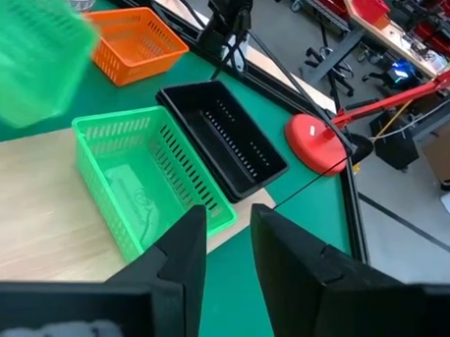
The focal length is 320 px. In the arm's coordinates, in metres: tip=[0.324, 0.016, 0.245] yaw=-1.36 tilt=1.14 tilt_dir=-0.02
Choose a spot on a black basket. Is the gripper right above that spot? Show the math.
Black basket: pixel (245, 161)
Where the gripper would land: below the image
Gap right in the image: about 0.150 m
Gap up in the image: about 0.228 m
Image right, in the arm's axes = (cos(yaw), sin(yaw)) = (cos(-1.36), sin(-1.36)) = (0.209, -0.978)
Image up, in the arm's axes = (-sin(yaw), cos(yaw)) = (0.978, 0.209)
Move = gap right * image right + gap up * image up = 0.150 * (0.209, -0.978) + 0.228 * (0.978, 0.209) = (0.254, -0.099) m
Goal = tip + move = (0.324, 0.016) + (0.254, -0.099) = (0.578, -0.083) m
Length of the move = sqrt(0.254^2 + (-0.099)^2) = 0.273 m
Lined up (within 0.02 m)? 0.273 >= 0.02, so no
